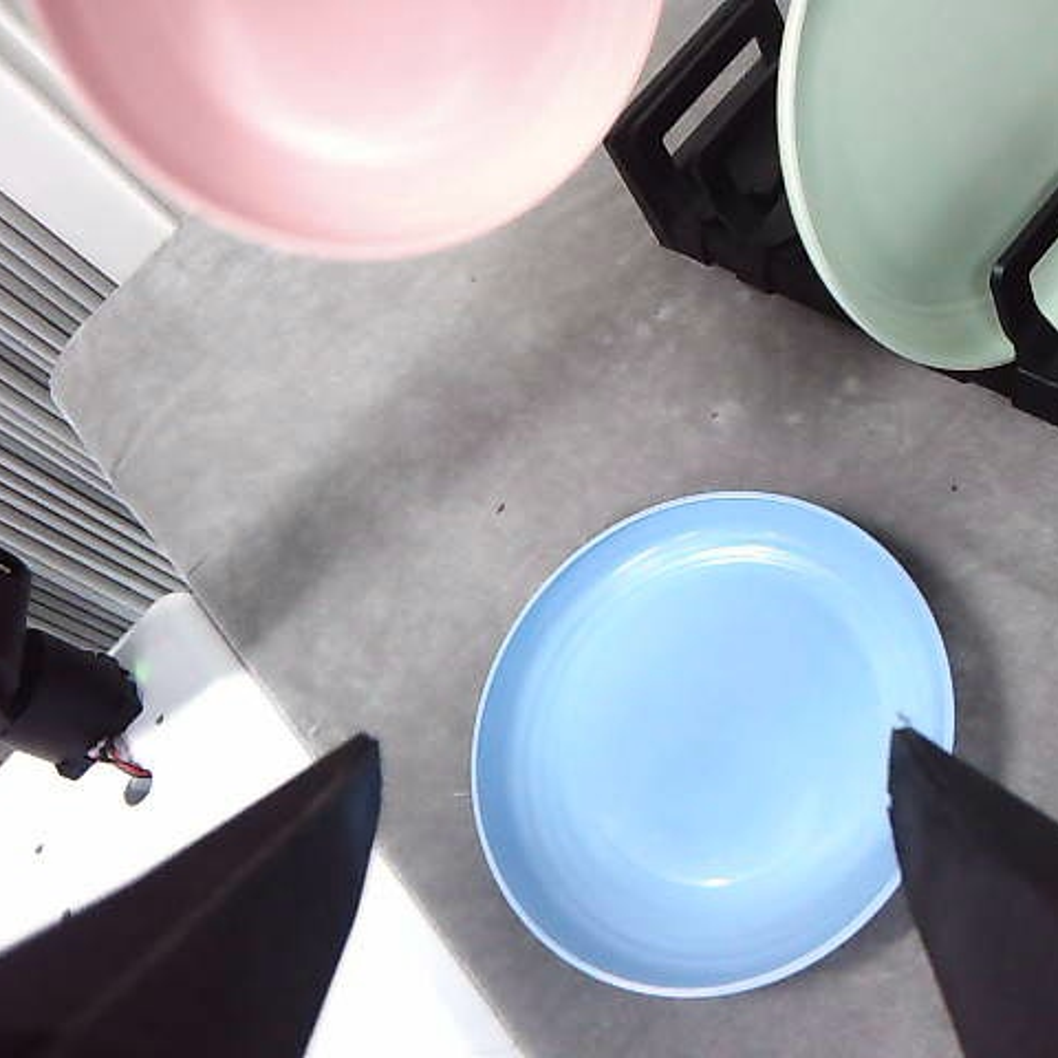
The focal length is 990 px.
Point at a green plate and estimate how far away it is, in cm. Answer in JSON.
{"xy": [933, 115], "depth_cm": 37.7}
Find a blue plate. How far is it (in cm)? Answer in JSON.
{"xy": [704, 684], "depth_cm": 40.7}
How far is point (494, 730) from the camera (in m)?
0.422
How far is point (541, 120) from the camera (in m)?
0.304
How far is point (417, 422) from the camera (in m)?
0.578
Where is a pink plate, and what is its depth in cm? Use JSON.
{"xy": [327, 126], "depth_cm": 30.8}
